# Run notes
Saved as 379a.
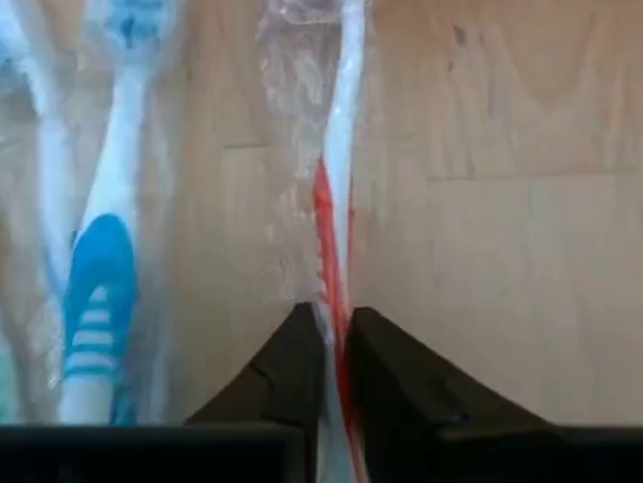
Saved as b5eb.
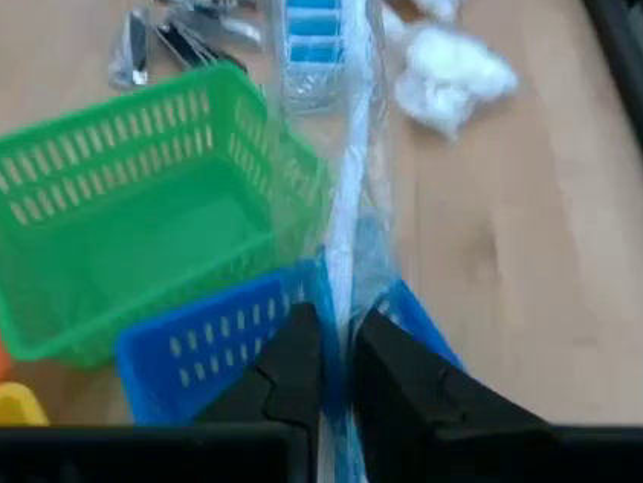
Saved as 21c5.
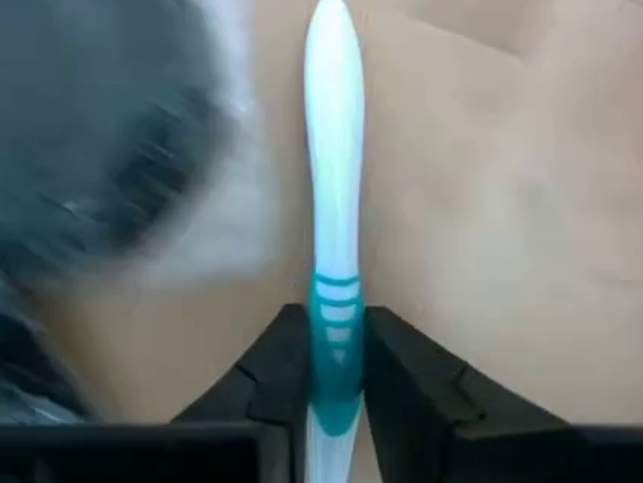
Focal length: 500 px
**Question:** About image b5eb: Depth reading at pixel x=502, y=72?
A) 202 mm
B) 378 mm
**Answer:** B

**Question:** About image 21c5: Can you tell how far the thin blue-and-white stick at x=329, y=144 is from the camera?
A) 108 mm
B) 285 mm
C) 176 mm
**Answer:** A

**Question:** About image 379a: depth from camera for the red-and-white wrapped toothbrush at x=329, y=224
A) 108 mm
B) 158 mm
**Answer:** A

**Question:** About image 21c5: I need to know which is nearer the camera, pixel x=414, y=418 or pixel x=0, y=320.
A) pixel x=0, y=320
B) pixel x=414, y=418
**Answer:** B

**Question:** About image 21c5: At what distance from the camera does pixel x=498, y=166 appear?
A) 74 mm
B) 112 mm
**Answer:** B

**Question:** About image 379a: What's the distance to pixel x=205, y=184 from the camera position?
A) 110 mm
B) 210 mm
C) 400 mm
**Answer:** A

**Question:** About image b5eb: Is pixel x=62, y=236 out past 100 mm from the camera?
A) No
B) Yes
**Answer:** B

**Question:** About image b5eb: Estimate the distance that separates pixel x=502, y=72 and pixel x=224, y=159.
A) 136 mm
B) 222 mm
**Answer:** B

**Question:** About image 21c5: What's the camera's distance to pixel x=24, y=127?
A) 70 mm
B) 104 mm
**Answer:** B

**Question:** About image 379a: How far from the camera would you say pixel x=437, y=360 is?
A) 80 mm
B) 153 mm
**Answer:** A

